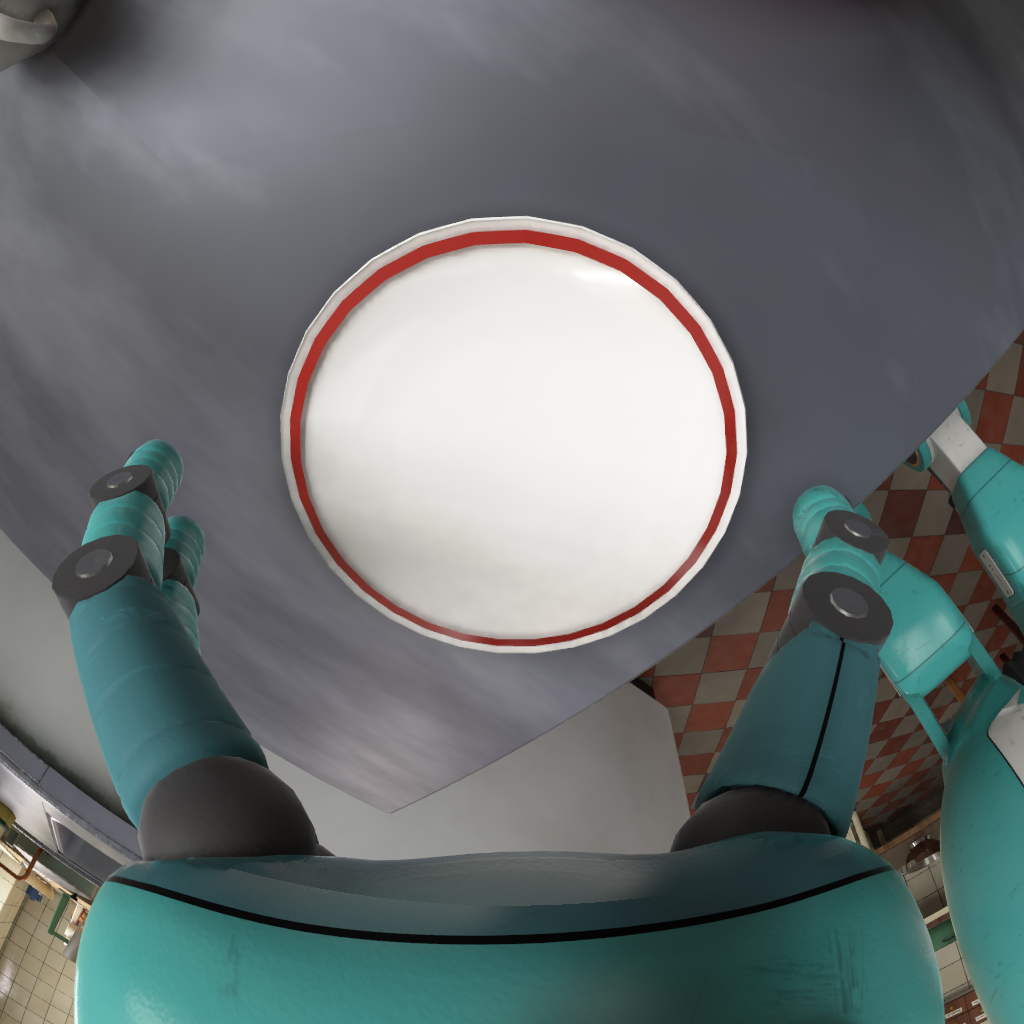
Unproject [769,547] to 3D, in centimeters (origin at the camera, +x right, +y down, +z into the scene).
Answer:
(9.5, 1.3, 16.8)

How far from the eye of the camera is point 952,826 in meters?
0.240

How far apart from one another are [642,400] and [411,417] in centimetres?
6.7

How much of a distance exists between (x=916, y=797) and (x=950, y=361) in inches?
124.42

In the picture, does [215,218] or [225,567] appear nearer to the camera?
[215,218]

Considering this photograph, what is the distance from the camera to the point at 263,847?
0.110ft

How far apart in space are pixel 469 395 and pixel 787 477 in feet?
0.361

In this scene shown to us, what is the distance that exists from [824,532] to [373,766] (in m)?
0.250

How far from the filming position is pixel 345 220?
4.81 inches

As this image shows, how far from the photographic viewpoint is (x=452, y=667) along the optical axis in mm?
203

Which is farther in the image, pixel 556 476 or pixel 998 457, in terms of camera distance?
pixel 998 457

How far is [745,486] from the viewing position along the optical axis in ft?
0.515

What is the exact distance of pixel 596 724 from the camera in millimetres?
965

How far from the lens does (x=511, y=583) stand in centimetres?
16.7

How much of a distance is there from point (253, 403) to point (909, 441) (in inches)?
9.23

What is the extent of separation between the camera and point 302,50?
94 mm

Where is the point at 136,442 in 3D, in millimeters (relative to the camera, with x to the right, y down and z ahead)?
(-148, -27, 158)

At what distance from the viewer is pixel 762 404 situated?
0.143 metres

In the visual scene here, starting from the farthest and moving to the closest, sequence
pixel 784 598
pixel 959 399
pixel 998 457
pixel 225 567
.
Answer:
pixel 784 598
pixel 998 457
pixel 225 567
pixel 959 399

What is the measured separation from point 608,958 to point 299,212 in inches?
6.58

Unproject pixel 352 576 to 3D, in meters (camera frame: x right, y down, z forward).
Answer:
(-0.053, 0.022, 0.161)

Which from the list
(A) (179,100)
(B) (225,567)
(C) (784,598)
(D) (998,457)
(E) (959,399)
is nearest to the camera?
(A) (179,100)

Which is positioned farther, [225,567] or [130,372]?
[225,567]
